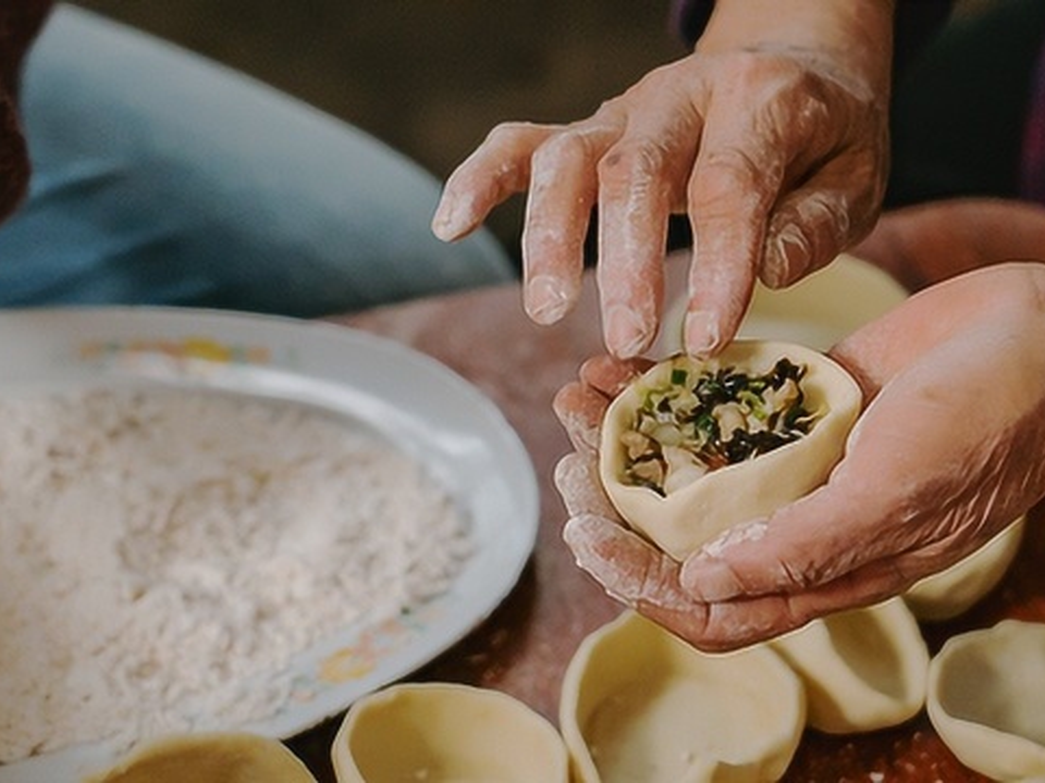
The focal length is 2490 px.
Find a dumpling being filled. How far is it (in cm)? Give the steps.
Position in the image: (723, 440)
Edges: (606, 490), (854, 381)
Span in pixels = sqrt((854 - 606)^2 + (490 - 381)^2) = 271 px
Real span ≈ 7.2 cm
Depth = focal length * real span / span in pixels = 2490 * 7.2 / 271 = 66.2 cm
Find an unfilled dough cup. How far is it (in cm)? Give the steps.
Position in the image: (861, 668)
Edges: (793, 668), (926, 664)
Span in pixels = sqrt((926 - 793)^2 + (668 - 664)^2) = 133 px
Real span ≈ 3.6 cm
Depth = focal length * real span / span in pixels = 2490 * 3.6 / 133 = 67.4 cm
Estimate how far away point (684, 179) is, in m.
0.698
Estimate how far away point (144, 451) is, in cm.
77.3
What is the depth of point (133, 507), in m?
0.746
